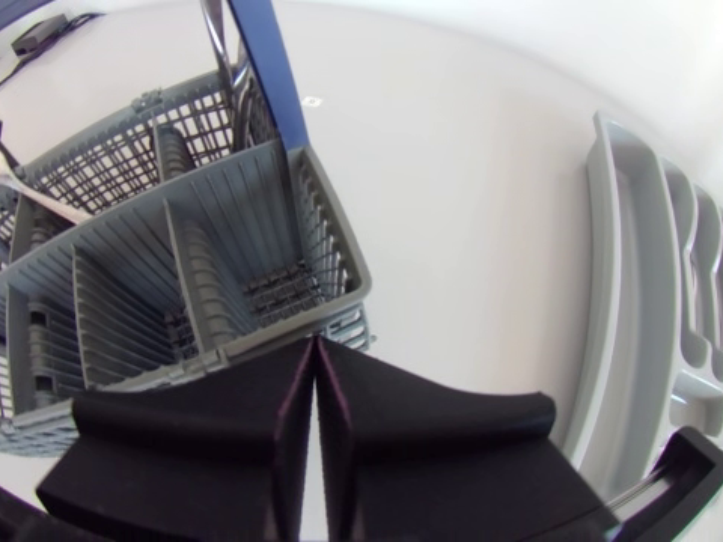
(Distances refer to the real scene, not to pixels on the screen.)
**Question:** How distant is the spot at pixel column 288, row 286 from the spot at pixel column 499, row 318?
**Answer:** It's about 14.7 centimetres.

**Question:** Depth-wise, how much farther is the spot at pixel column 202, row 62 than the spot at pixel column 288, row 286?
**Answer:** My estimate is 13.6 centimetres.

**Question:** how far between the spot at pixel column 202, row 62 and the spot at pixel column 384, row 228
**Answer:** About 33.5 centimetres.

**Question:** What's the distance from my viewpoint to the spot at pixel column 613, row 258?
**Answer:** Looks like 19.9 centimetres.

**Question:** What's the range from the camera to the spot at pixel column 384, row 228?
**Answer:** 25.3 centimetres.

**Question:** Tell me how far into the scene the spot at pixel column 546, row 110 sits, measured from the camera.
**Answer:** 33.9 centimetres, roughly.

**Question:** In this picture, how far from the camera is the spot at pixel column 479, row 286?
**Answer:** The spot at pixel column 479, row 286 sits about 23.8 centimetres away.

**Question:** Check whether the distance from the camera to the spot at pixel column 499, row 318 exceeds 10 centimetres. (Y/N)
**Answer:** Y

